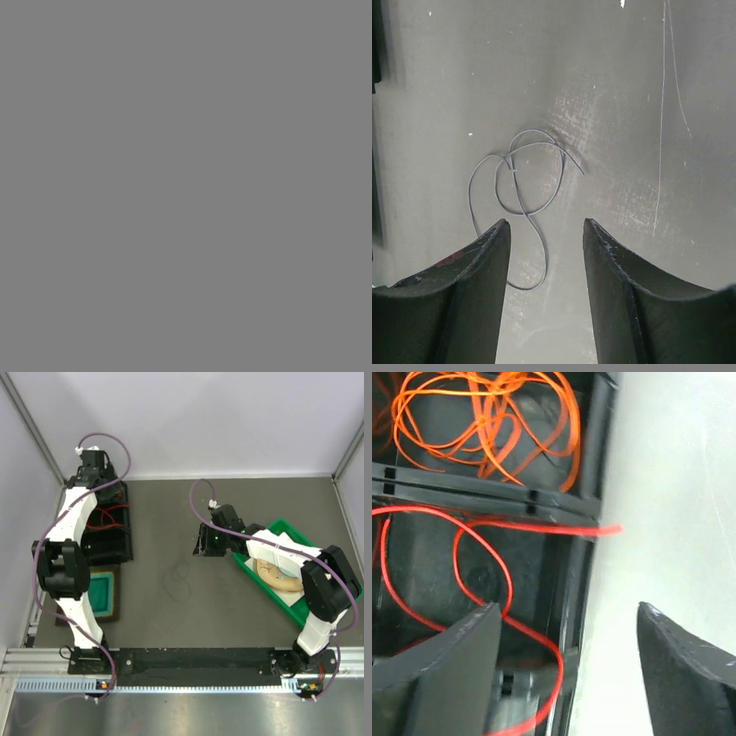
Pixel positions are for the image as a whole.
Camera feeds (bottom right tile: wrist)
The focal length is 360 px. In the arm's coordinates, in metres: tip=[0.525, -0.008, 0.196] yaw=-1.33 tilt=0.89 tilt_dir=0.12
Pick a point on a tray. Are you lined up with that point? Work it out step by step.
Tray: at (582, 584)
Spot straight below the gripper: (541, 589)
Gap right in the picture ≈ 0.030 m
Gap up in the picture ≈ 0.005 m
Picture right, in the arm's axes = (cos(yaw), sin(yaw)) = (cos(-1.33), sin(-1.33)) = (0.238, -0.971)
Picture up, in the arm's axes = (-sin(yaw), cos(yaw)) = (0.971, 0.238)
Move = gap right × picture right + gap up × picture up = 0.030 × (0.238, -0.971) + 0.005 × (0.971, 0.238) = (0.012, -0.028) m
New position = tip + move = (0.525, -0.008) + (0.012, -0.028) = (0.537, -0.036) m
Length of the move = √(0.012² + (-0.028)²) = 0.030 m
Lined up (within 0.02 m)? 0.030 ≥ 0.02, so no
